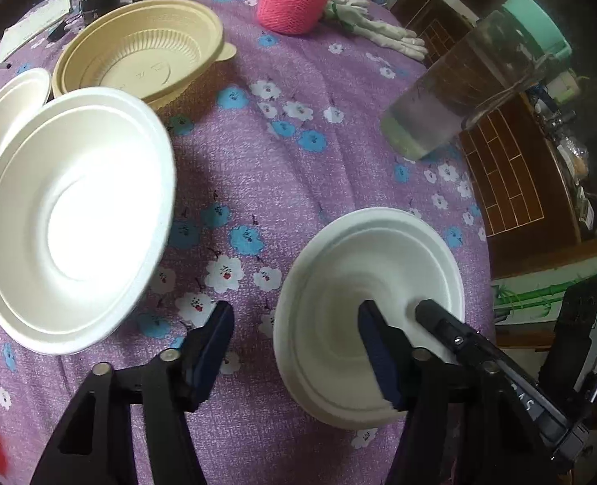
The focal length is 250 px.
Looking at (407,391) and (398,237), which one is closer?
(407,391)

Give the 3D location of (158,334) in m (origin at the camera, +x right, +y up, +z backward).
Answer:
(-0.086, -0.057, -0.131)

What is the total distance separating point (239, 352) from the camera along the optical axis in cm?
14.7

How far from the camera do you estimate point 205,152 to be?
0.167 m

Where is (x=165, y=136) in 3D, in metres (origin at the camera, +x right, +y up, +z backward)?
(-0.066, 0.053, -0.105)

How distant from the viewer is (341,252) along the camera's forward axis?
0.153 m

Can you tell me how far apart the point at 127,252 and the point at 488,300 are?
34.5cm

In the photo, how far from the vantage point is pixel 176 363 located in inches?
2.75

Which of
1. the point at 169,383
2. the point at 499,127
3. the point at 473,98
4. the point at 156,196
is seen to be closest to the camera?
the point at 169,383

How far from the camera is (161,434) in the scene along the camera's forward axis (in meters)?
0.042

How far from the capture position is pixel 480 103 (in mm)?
138

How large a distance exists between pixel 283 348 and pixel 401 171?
200 mm

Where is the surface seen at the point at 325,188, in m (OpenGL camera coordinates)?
(0.021, 0.042, -0.193)

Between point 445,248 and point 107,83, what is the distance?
308 millimetres

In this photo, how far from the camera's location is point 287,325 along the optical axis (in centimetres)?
12.1

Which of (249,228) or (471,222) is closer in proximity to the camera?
(249,228)

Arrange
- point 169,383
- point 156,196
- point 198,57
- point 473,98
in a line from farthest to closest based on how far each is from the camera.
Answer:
point 198,57 → point 473,98 → point 156,196 → point 169,383

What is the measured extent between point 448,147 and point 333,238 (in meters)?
0.236

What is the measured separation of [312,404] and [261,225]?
0.117 meters

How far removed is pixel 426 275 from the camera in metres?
0.161

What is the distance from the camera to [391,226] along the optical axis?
0.145 metres

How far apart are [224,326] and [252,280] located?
6.1 centimetres

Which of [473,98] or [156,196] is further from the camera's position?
[473,98]
